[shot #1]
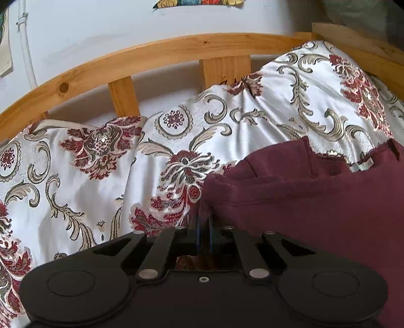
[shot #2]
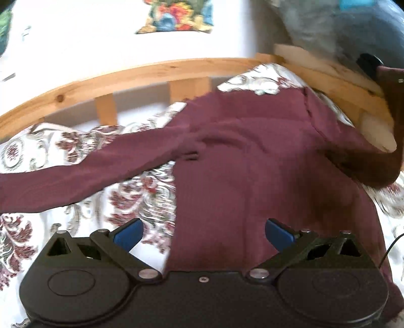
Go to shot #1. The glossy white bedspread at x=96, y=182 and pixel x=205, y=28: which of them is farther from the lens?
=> Pixel x=205, y=28
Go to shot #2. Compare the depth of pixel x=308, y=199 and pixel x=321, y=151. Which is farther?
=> Pixel x=321, y=151
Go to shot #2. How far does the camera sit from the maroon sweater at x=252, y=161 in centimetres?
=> 33.1 cm
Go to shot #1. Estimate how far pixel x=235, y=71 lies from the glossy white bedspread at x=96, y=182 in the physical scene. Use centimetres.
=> 35.2 cm
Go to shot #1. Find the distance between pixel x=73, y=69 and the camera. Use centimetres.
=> 24.5 cm
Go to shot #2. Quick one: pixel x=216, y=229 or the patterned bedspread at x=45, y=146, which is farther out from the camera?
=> The patterned bedspread at x=45, y=146
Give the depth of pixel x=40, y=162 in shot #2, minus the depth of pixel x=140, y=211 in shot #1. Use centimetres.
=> 9.2 cm
